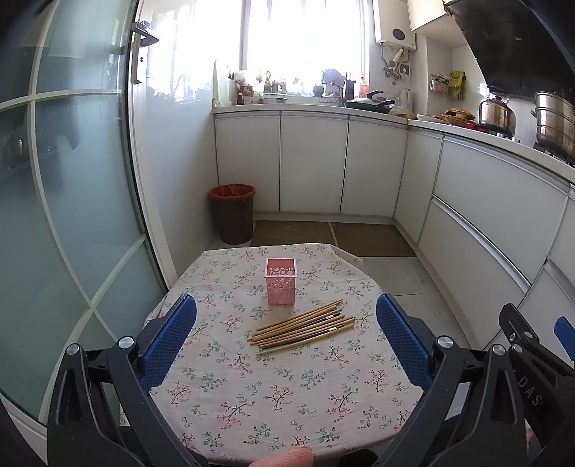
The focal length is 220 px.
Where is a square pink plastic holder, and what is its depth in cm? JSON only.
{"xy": [281, 281], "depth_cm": 51.7}
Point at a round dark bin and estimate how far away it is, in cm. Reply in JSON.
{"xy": [233, 212], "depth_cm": 116.5}
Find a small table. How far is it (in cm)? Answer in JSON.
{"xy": [223, 391], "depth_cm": 33.8}
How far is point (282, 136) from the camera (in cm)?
122.0
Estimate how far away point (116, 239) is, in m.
0.39
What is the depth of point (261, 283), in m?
0.63
